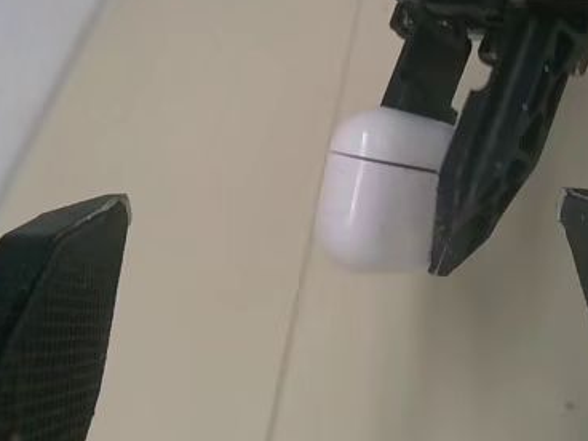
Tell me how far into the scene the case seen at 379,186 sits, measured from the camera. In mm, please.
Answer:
Roughly 167 mm from the viewpoint.
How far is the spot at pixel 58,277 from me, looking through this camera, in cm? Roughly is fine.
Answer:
7 cm, roughly.
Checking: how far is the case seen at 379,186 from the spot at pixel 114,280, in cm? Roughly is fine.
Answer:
The distance is about 9 cm.
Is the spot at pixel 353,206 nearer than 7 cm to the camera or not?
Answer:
no
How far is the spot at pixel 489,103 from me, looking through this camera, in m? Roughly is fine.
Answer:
Maybe 0.17 m.
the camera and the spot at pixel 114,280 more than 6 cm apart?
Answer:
yes
